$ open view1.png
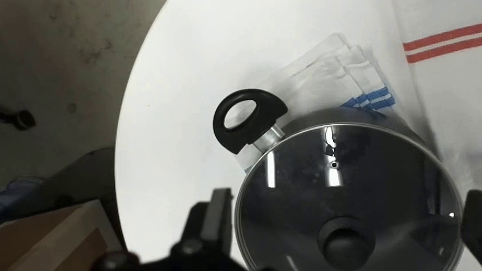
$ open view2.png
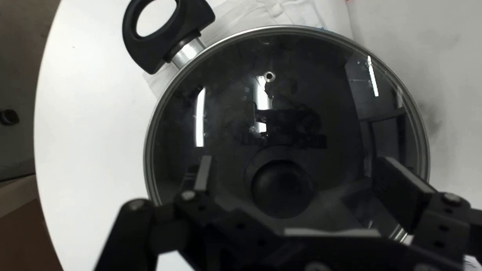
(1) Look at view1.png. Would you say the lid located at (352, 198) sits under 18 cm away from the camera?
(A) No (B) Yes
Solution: A
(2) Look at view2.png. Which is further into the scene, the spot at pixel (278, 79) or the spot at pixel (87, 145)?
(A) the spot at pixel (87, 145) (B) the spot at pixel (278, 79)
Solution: A
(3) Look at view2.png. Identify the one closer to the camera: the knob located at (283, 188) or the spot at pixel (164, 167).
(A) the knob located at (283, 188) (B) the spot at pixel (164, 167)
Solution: A
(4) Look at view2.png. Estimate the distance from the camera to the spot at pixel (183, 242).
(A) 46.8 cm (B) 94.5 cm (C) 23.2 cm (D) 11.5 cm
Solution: D
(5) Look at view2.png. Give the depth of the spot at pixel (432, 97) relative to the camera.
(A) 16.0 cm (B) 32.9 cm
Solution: B
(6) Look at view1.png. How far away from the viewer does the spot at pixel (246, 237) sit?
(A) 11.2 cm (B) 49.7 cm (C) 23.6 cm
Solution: B
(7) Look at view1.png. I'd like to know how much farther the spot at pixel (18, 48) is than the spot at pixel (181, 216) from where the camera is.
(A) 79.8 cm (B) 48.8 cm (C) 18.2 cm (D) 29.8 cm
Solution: A
